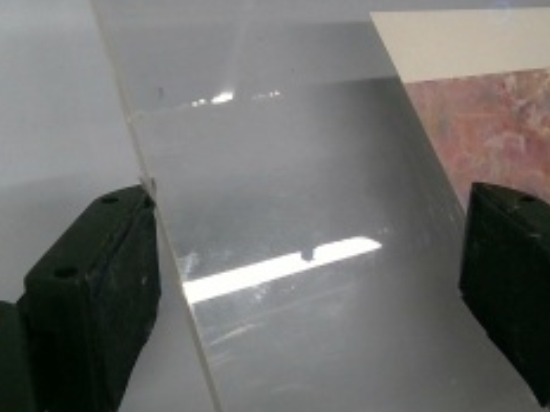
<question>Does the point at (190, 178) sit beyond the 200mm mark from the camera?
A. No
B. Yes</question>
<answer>A</answer>
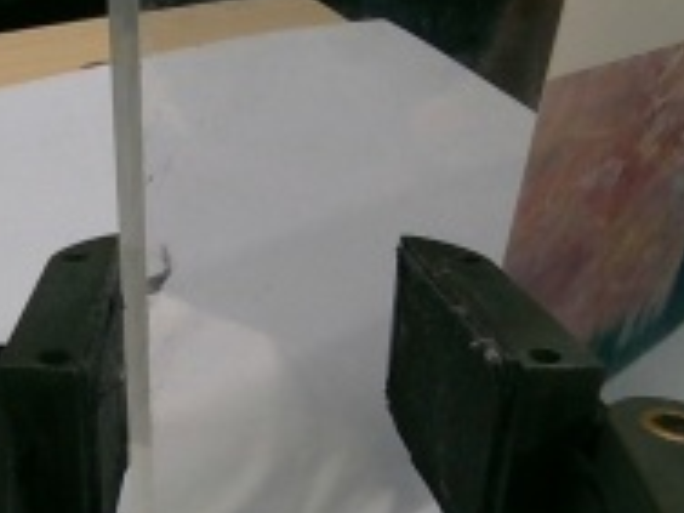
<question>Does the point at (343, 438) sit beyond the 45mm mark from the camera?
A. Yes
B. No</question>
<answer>A</answer>
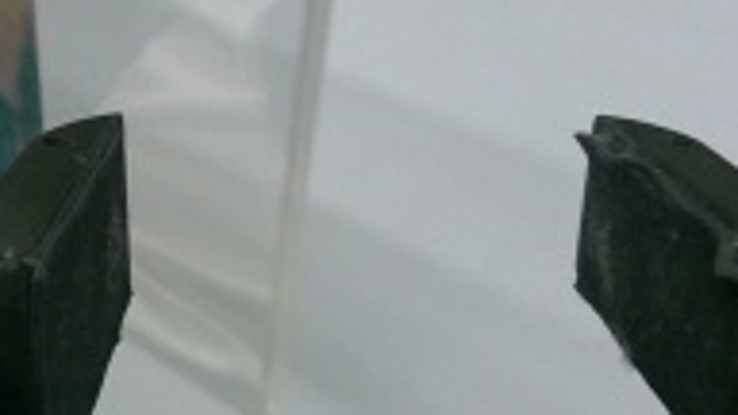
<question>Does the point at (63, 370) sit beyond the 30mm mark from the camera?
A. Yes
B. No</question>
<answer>A</answer>
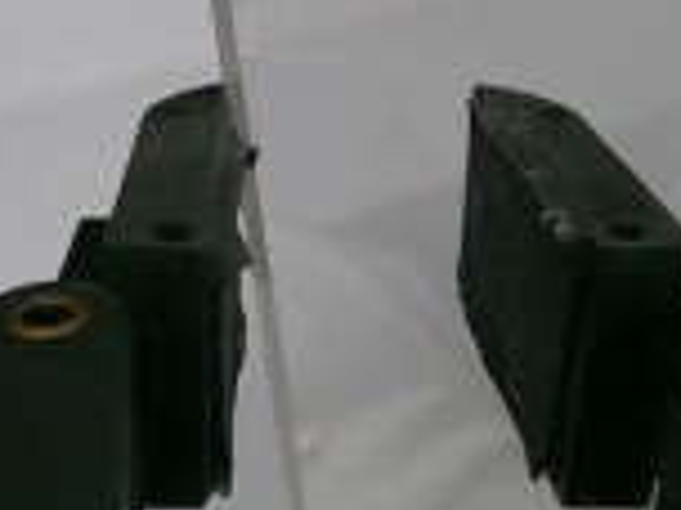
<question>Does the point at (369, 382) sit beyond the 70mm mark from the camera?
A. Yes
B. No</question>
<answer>A</answer>
